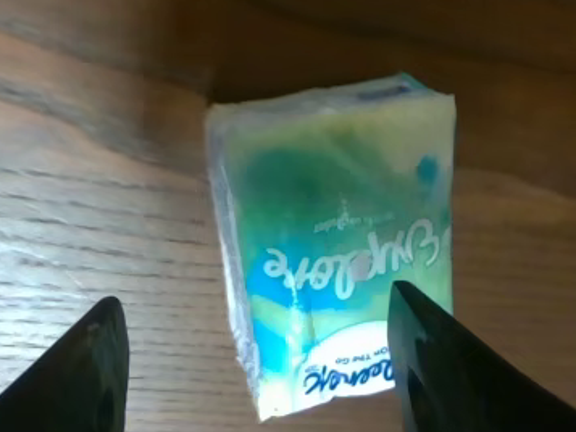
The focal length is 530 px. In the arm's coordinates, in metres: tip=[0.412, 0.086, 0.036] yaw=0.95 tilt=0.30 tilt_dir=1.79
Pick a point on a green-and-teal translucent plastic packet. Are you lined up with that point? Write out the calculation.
Green-and-teal translucent plastic packet: pixel (331, 157)
Where the gripper would land: (206, 240)
Gap right in the picture: about 0.023 m
Gap up in the picture: about 0.028 m
Picture right, in the arm's axes = (cos(yaw), sin(yaw)) = (cos(0.95), sin(0.95)) = (0.582, 0.813)
Picture up, in the arm's axes = (-sin(yaw), cos(yaw)) = (-0.813, 0.582)
Move = gap right * picture right + gap up * picture up = 0.023 * (0.582, 0.813) + 0.028 * (-0.813, 0.582) = (-0.009, 0.035) m
Target = tip + move = (0.412, 0.086) + (-0.009, 0.035) = (0.403, 0.121) m
Length of the move = sqrt((-0.009)^2 + 0.035^2) = 0.036 m
Lined up (within 0.02 m)? 0.036 >= 0.02, so no
